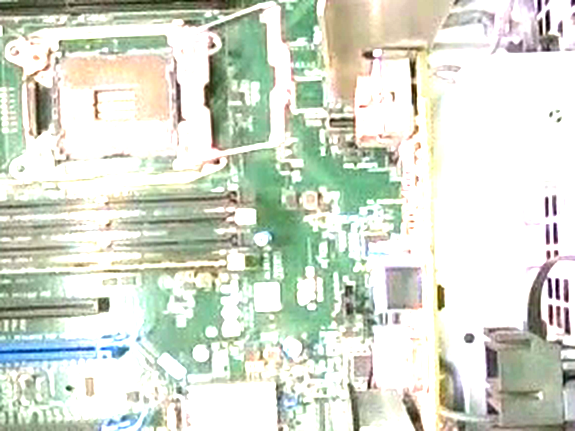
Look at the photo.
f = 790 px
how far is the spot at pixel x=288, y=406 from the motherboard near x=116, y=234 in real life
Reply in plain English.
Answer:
Somewhere around 11.6 centimeters.
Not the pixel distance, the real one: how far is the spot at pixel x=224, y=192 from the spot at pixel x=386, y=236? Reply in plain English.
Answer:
My estimate is 8.0 centimeters.
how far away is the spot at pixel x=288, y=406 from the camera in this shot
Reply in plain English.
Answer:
It's 37.4 centimeters away.
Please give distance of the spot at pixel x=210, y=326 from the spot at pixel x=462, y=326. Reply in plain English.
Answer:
It's about 12.5 centimeters.
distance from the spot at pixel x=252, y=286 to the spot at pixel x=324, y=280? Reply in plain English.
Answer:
~3.5 centimeters
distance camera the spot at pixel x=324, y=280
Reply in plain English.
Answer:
Close to 38.0 centimeters.
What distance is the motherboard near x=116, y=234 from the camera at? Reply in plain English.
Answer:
About 38.5 centimeters.
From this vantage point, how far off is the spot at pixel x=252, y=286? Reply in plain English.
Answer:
38.2 centimeters or so.
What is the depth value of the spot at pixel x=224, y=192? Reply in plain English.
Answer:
Somewhere near 38.1 centimeters.
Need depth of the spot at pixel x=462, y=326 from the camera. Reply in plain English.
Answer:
That's 38.9 centimeters.
